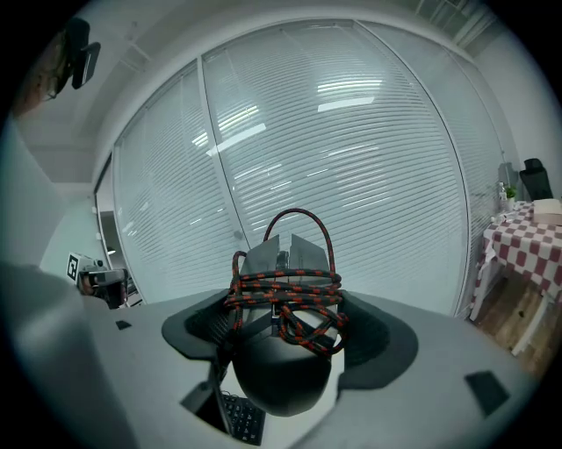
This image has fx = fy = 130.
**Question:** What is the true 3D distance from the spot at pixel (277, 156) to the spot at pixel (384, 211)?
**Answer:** 477 mm.

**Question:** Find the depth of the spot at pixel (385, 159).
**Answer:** 428 mm.

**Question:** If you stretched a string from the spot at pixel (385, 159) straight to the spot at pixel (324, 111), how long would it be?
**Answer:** 318 mm.

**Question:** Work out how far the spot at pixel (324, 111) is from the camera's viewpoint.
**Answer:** 443 mm.

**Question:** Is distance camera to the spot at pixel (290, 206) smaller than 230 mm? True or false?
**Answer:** False.

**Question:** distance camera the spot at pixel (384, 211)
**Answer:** 448 mm.

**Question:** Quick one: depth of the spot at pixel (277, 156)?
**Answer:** 484 mm.

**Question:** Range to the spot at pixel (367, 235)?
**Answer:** 465 mm.

